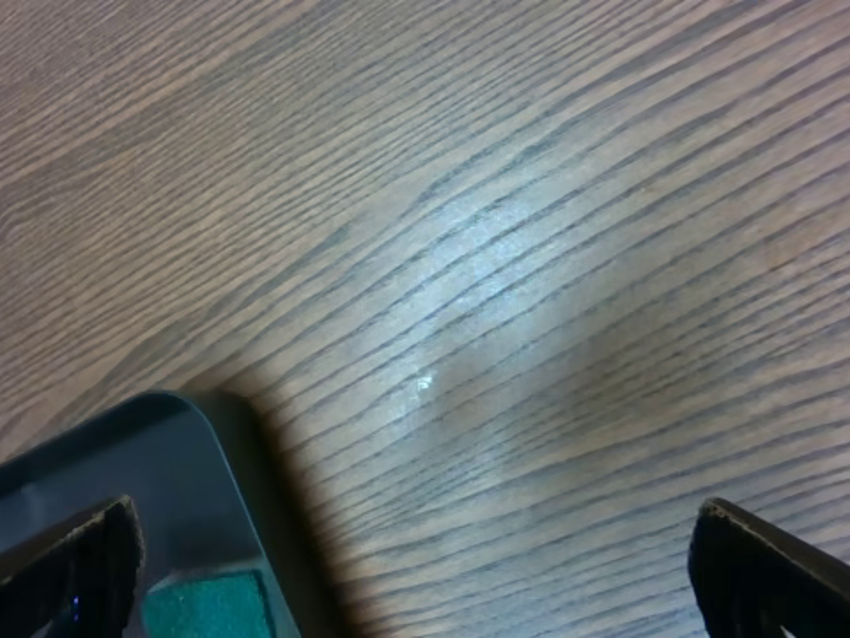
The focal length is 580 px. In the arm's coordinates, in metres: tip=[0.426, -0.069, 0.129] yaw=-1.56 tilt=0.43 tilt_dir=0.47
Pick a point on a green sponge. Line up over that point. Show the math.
Green sponge: at (206, 606)
Going straight down, the gripper lands at: (484, 392)
Error right in the picture: about -0.117 m
Error up in the picture: about -0.097 m
Picture right, in the arm's axes = (cos(yaw), sin(yaw)) = (cos(-1.56), sin(-1.56)) = (0.011, -1.000)
Picture up, in the arm's axes = (-sin(yaw), cos(yaw)) = (1.000, 0.011)
Move = error right * picture right + error up * picture up = -0.117 * (0.011, -1.000) + (-0.097) * (1.000, 0.011) = (-0.098, 0.116) m
Goal = tip + move = (0.426, -0.069) + (-0.098, 0.116) = (0.328, 0.047) m
Distance to move = sqrt((-0.098)^2 + 0.116^2) = 0.152 m
Lined up before moving (within 0.02 m)? 0.152 >= 0.02, so no
